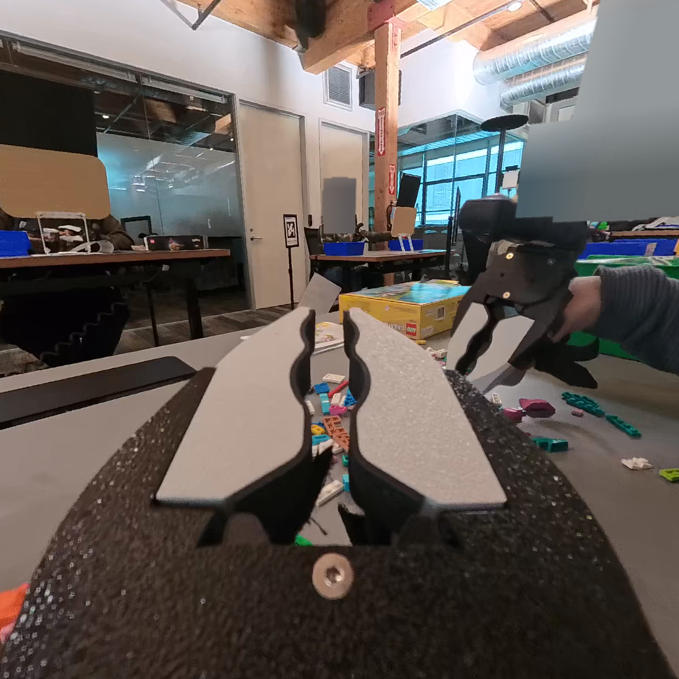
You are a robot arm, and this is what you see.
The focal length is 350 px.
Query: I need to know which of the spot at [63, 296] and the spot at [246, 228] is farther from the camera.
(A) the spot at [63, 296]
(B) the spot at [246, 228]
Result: (B)
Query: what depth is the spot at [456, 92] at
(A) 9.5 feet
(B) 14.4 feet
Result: (B)
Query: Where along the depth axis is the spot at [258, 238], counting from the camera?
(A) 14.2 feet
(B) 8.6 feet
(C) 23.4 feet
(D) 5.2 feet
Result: (A)
